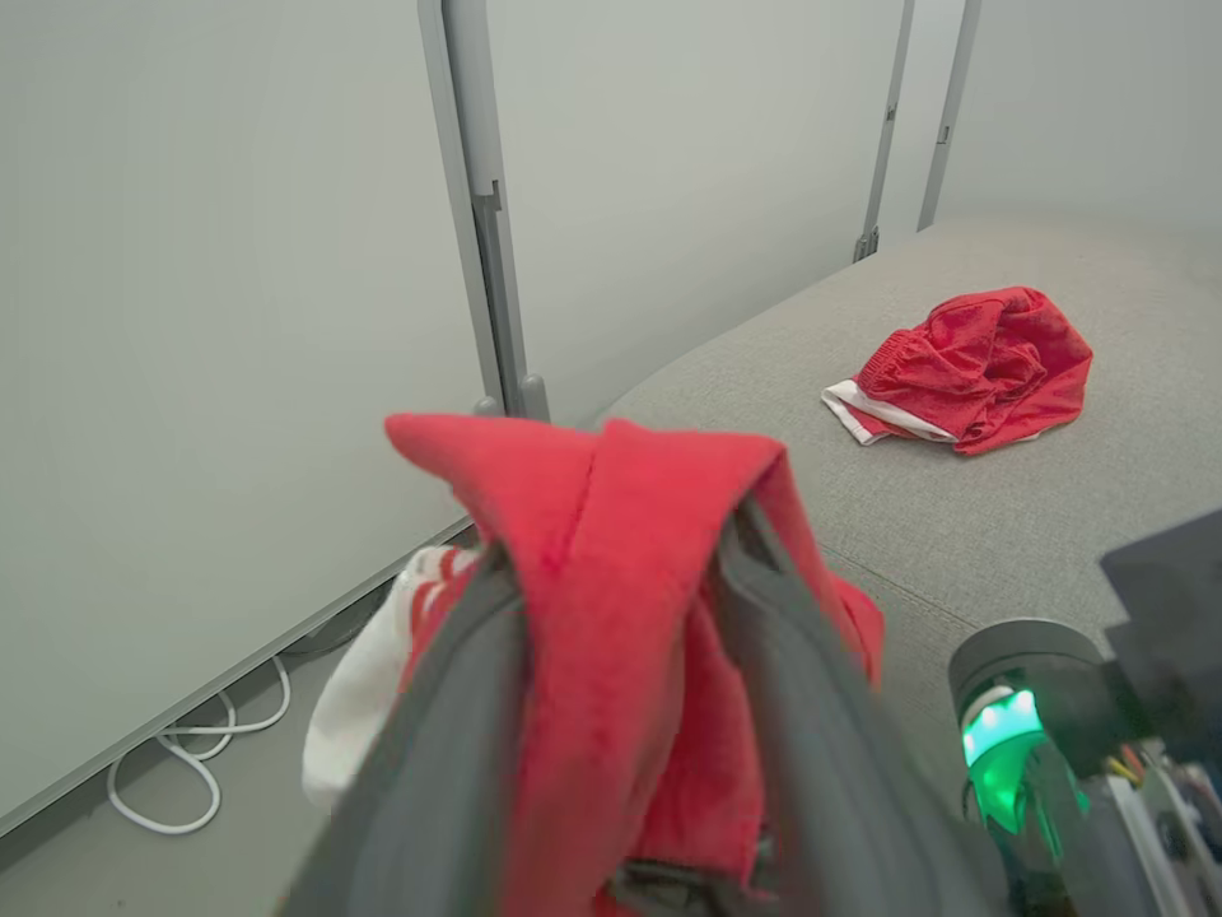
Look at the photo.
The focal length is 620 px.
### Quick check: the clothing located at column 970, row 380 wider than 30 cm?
No.

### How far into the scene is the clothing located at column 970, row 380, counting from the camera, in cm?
About 46.0 cm from the camera.

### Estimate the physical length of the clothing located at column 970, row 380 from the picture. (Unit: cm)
around 20.2 cm

